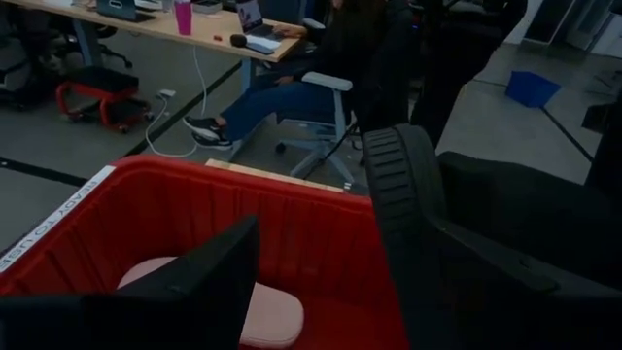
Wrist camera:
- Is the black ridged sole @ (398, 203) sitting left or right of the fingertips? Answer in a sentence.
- Horizontally, the black ridged sole @ (398, 203) is offset from the gripper to the right.
